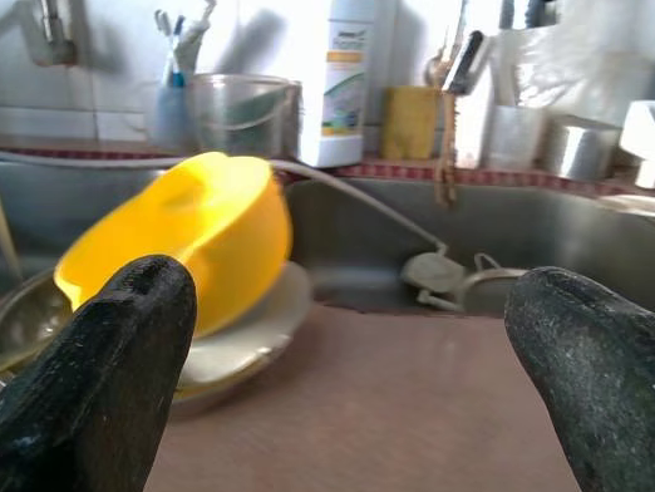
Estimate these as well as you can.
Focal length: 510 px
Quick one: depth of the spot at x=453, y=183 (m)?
Roughly 0.623 metres from the viewpoint.
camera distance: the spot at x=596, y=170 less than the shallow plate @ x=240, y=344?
no
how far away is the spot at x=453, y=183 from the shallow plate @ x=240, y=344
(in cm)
Around 46.5 centimetres.
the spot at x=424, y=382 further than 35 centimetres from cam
no
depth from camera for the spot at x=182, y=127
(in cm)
I'd say 60.0 centimetres.
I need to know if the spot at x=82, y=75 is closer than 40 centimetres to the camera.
no
